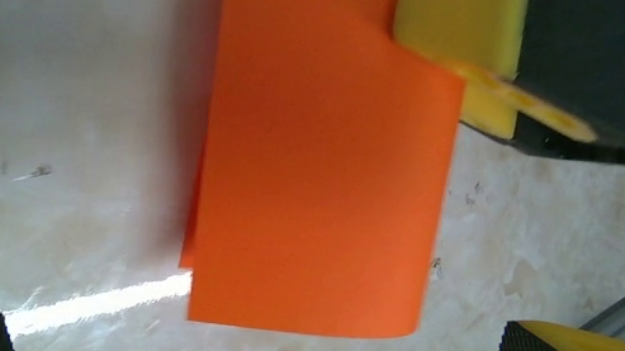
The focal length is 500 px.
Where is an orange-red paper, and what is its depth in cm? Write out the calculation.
Location: (332, 121)
Endpoints: (217, 66), (459, 101)
Size in pixels = √((459 - 217)² + (101 - 66)²) = 245 px
True size ≈ 7.8 cm
Distance = focal length × true size / size in pixels = 500 × 7.8 / 245 = 15.9 cm
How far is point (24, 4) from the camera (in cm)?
13.2
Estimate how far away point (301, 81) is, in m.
0.149
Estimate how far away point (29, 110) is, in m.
0.136
